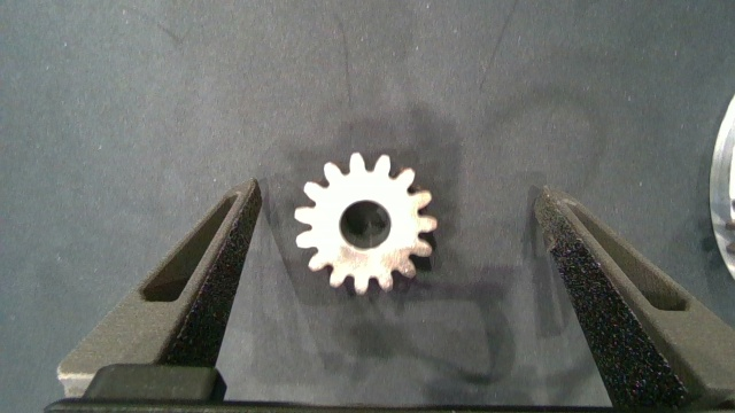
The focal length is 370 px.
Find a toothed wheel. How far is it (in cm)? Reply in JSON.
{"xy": [365, 221], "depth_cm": 13.5}
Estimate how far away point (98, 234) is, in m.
0.140
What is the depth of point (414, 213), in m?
0.120
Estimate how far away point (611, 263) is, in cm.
8.8
